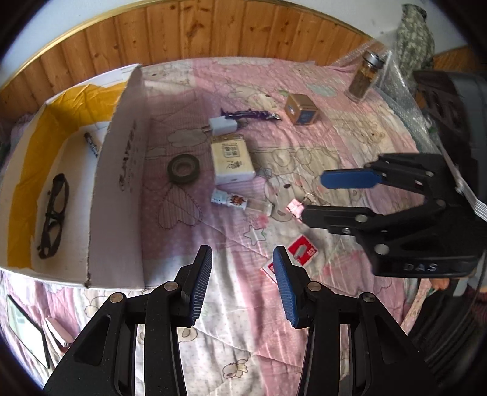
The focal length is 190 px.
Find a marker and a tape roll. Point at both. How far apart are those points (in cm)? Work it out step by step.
Marker: at (91, 145), depth ≈ 25.3 cm
Tape roll: at (183, 169), depth ≈ 26.3 cm
Offset in the image plane ≈ 19.9 cm
Depth offset = 26.3 − 25.3 = 1.0 cm
Total distance = √(offset in the image plane² + depth offset²) = √(19.9² + 1.0²) = 19.9 cm
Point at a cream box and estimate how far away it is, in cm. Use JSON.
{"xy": [232, 160], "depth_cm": 25.3}
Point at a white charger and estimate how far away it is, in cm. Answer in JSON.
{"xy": [221, 126], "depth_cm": 28.9}
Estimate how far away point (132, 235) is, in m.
0.184
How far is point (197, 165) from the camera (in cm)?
26.2
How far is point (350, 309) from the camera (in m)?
0.062
